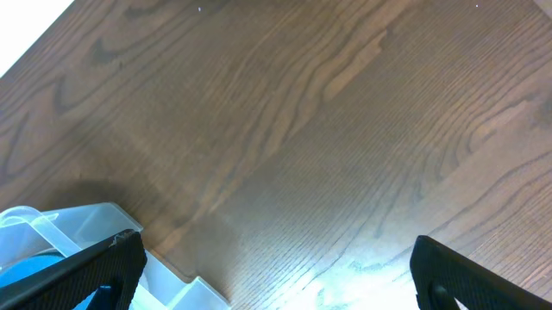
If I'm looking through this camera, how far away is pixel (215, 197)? 389 millimeters
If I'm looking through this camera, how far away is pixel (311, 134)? 377 millimeters
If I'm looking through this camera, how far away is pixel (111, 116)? 398 millimeters
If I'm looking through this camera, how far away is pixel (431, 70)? 363 millimeters
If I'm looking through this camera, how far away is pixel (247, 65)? 380 millimeters
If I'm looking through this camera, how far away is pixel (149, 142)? 395 millimeters
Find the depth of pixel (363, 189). 374 millimeters
